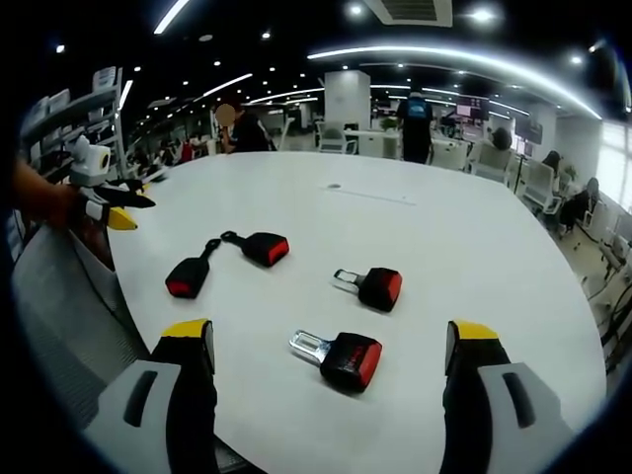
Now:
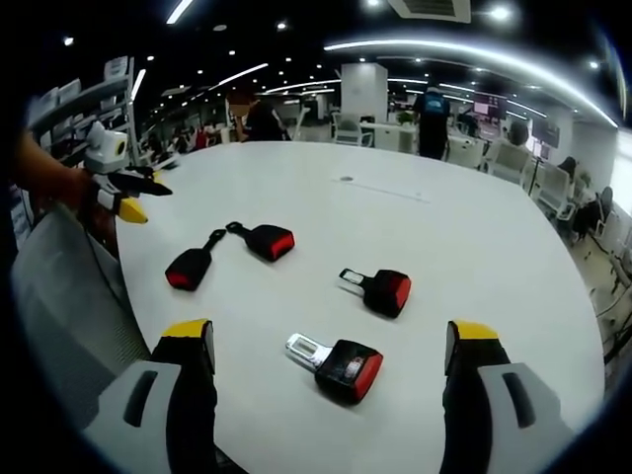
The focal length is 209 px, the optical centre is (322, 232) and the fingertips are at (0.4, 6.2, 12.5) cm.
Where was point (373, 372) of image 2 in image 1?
[375, 360]
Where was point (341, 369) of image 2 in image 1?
[344, 359]
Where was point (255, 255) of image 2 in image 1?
[251, 261]
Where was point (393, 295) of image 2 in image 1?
[386, 290]
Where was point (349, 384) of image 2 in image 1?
[353, 372]
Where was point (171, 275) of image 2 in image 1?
[171, 283]
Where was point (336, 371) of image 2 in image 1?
[340, 361]
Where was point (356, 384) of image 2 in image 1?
[360, 372]
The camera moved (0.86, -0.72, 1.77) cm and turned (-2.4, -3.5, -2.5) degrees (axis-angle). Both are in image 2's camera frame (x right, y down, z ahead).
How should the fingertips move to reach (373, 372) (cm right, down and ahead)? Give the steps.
In image 1: (375, 360)
Lens distortion: too large to triangulate
Estimated depth ≈ 14.6 cm
Right of the camera ≈ 4.4 cm
Down from the camera ≈ 12.1 cm
Offset = (right, down, depth) − fingertips = (4.4, 12.1, 14.6) − (0.4, 6.2, 12.5) = (4.0, 5.9, 2.1) cm
If I closed now, would that point be between the fingertips? no
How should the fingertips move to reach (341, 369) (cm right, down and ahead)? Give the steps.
In image 1: (344, 359)
Lens distortion: too large to triangulate
Estimated depth ≈ 14.7 cm
Right of the camera ≈ 1.6 cm
Down from the camera ≈ 11.5 cm
Offset = (right, down, depth) − fingertips = (1.6, 11.5, 14.7) − (0.4, 6.2, 12.5) = (1.2, 5.3, 2.2) cm
If I closed now, would that point be between the fingertips? no
